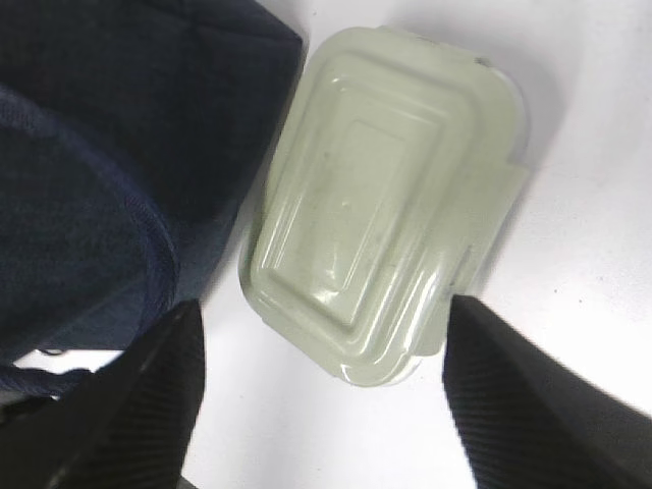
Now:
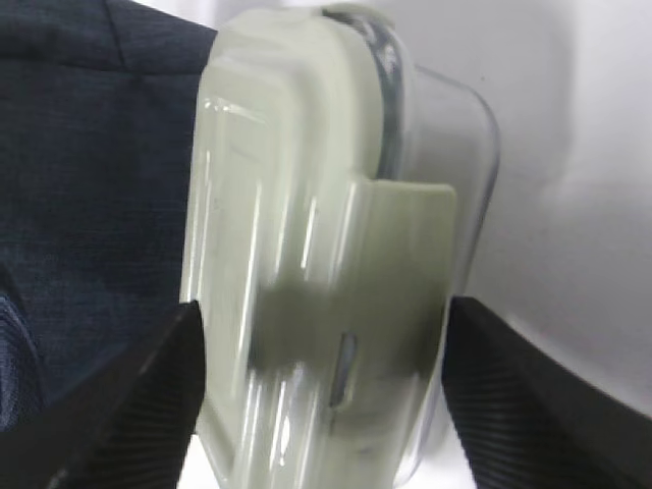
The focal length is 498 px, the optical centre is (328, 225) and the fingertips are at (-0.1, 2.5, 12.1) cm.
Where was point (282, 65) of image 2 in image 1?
[456, 87]
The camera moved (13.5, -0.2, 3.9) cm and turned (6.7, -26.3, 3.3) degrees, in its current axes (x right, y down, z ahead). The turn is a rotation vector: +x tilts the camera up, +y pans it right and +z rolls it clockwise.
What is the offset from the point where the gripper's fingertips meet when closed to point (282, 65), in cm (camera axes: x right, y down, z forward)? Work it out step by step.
Match in image 1: (456, 87)
Lens distortion: small
With the camera's turn undone = (456, 87) rotated by (-6.7, 26.3, -3.3) degrees = (737, 105)
Shift in x = 737 - 282 = 455 px
Pixels from centre = 737 - 328 = 409 px
Depth = (focal length * move right - pixels from centre * move ahead) / shift = (498 * 13.5 - 409 * 3.9) / 455 = (6723 - 1595.1) / 455 = 5127.9 / 455 = 11.3 cm
Right of the camera = (x - centre x) * depth / focal length = (282 - 328) * 11.3 / 498 = -1.0 cm
Down from the camera = (y - centre y) * depth / focal length = (65 - 225) * 11.3 / 498 = -3.6 cm
Offset = (right, down, depth) - fingertips = (-1.0, -3.6, 11.3) - (-0.1, 2.5, 12.1) = (-0.9, -6.1, -0.8) cm
Would closing now pinch that exact spot? no
